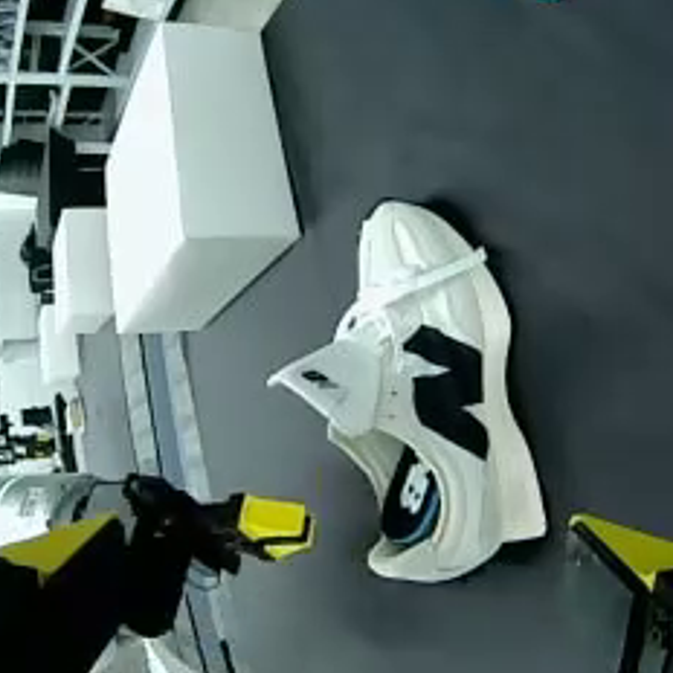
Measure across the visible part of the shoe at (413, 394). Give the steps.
True size ≈ 21.8 cm
Endpoints: (360, 283), (490, 555)
Size in pixels = √((490 - 360)² + (555 - 283)²) = 301 px
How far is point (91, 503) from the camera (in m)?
0.42
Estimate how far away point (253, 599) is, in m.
0.89
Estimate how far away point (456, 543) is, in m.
0.38
